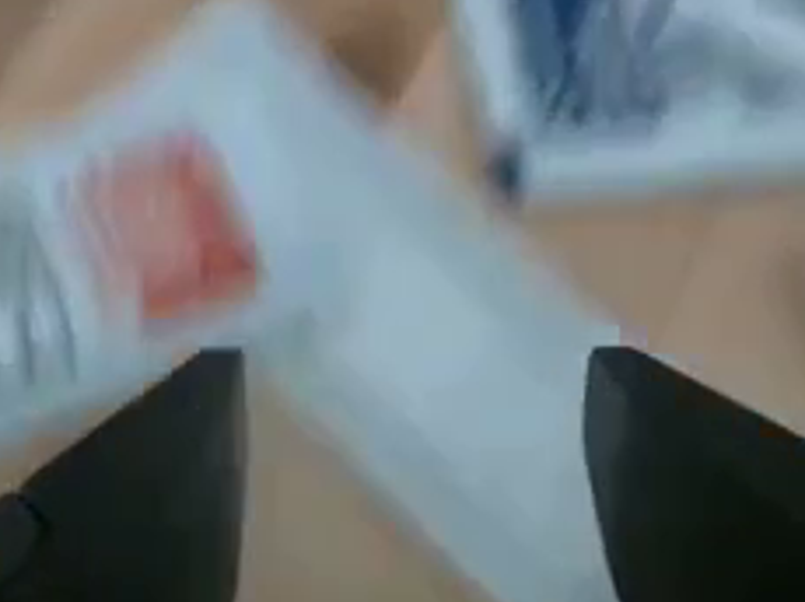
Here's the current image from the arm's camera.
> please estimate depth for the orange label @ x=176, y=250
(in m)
Close to 0.134 m.
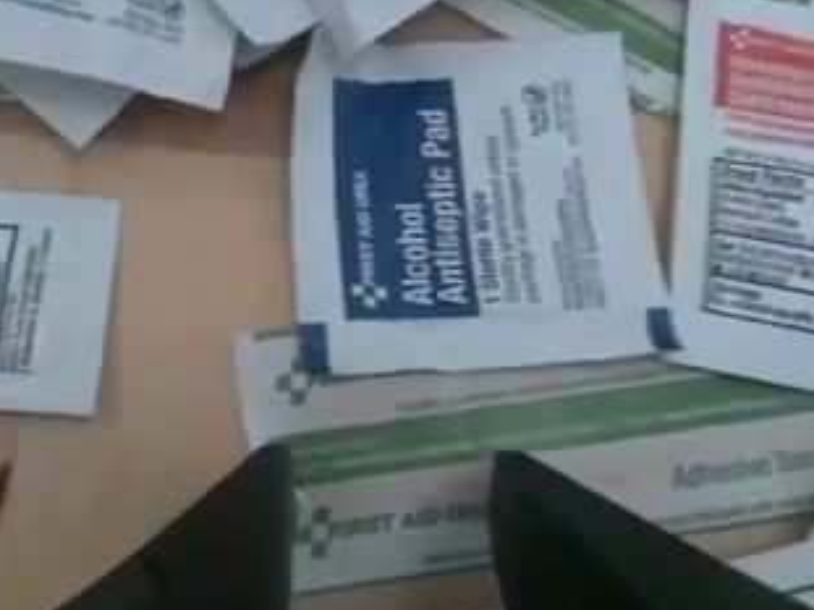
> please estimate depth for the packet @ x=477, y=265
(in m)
Close to 0.105 m.
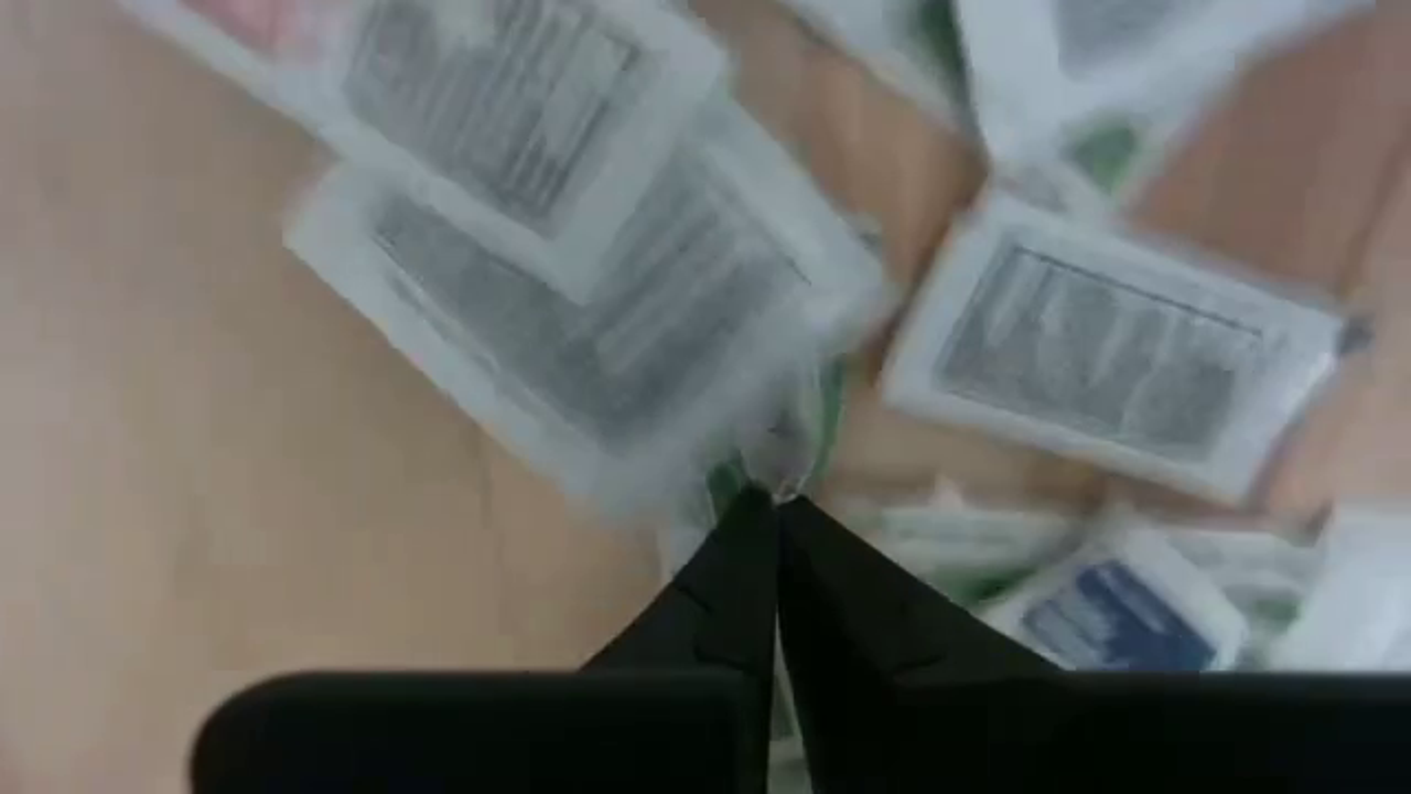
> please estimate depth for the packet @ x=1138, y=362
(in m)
Close to 0.099 m.
